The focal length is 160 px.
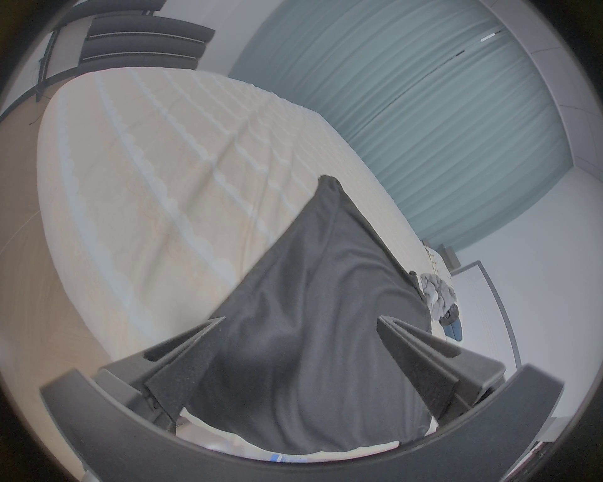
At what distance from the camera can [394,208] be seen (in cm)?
97.0

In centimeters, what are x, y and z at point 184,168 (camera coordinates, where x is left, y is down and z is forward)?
(13.2, -8.2, 15.0)

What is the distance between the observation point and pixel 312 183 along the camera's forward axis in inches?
13.06

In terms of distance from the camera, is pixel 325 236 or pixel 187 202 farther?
pixel 325 236

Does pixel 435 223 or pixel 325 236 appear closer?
pixel 325 236

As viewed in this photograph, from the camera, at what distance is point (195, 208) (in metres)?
0.143

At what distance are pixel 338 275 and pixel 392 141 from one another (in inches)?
64.76

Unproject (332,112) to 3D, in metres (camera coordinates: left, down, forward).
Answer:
(-0.308, -1.280, 1.346)

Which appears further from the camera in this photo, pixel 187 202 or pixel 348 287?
pixel 348 287

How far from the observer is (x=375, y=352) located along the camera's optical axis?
200 mm

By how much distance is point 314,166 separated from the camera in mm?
383

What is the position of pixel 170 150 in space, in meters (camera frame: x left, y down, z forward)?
(0.155, -0.108, 0.145)

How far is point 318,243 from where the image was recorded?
0.234 m

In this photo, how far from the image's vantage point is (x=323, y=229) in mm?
257

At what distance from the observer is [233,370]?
0.096m

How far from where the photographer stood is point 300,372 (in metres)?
0.124

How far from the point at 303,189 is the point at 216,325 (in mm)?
266

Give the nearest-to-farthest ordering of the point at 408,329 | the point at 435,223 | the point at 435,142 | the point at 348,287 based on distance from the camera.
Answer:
the point at 408,329 → the point at 348,287 → the point at 435,142 → the point at 435,223

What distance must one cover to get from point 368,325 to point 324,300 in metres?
0.093

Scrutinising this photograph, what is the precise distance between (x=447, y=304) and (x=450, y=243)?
5.221 ft

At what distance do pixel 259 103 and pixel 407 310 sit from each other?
27.80 inches

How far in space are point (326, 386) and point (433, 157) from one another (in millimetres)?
1868

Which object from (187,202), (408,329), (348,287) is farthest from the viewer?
(348,287)
